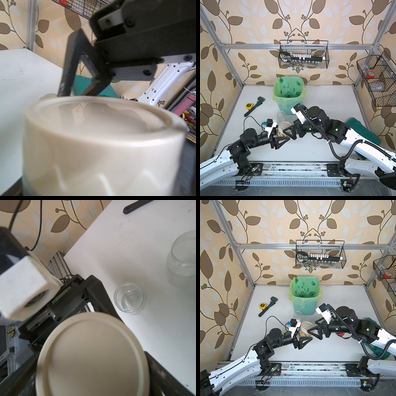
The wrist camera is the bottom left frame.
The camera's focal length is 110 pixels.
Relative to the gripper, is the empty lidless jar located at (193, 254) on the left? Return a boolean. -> false
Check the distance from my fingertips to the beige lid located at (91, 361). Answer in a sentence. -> Right now, the beige lid located at (91, 361) is 1.7 centimeters from the gripper tips.
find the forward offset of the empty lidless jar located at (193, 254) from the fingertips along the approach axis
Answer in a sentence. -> Along where the gripper points, the separation between its tips and the empty lidless jar located at (193, 254) is 14.5 centimeters.
